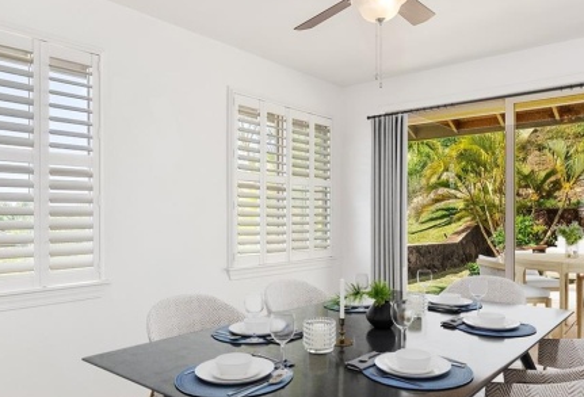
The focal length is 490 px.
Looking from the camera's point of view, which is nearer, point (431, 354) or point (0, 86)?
point (431, 354)

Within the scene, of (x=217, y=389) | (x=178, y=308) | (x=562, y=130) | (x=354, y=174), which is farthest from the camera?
(x=354, y=174)

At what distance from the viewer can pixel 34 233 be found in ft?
8.75

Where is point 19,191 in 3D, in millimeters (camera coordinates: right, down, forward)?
(-1456, -33, 2593)

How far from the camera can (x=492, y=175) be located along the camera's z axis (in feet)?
15.3

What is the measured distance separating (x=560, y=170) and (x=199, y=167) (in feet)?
9.71

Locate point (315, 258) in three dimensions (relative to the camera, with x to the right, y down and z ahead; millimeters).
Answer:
(222, 581, 4701)

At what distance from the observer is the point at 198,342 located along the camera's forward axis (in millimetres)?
2015

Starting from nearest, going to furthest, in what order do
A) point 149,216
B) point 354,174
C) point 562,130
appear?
point 149,216 → point 562,130 → point 354,174

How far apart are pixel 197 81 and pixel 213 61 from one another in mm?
249

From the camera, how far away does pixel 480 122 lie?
183 inches

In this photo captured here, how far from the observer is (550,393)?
173 cm

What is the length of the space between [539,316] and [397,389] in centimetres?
130

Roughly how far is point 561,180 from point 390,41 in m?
1.87

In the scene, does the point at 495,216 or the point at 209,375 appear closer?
the point at 209,375

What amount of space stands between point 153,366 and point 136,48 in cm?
226

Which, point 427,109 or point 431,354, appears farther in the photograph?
point 427,109

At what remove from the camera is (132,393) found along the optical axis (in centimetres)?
310

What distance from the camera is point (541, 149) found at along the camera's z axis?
417cm

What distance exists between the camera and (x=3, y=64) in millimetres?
2581

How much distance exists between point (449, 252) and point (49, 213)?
150 inches

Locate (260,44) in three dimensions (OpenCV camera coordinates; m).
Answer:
(-0.24, -1.19, 3.83)

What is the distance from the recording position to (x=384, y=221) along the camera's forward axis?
4663mm
